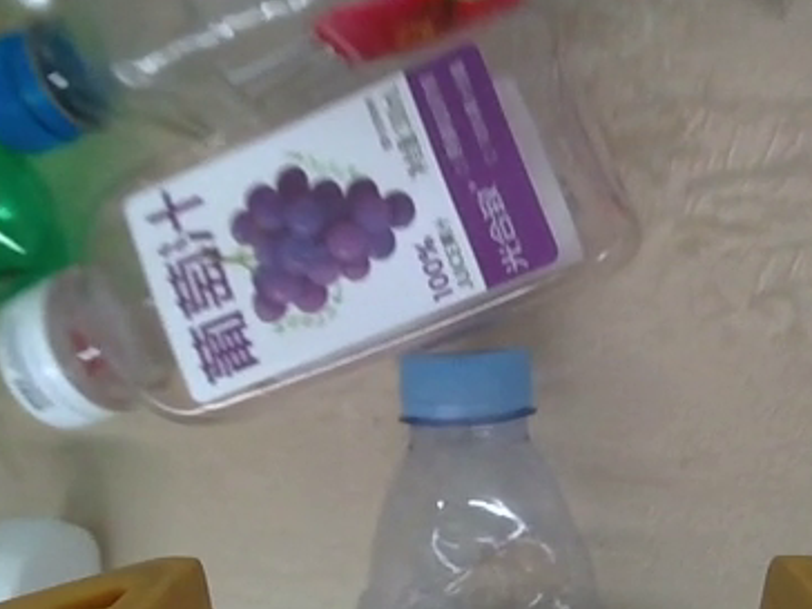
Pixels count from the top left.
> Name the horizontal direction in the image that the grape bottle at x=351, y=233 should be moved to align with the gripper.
Right
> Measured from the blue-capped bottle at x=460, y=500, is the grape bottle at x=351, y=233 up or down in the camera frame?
Up
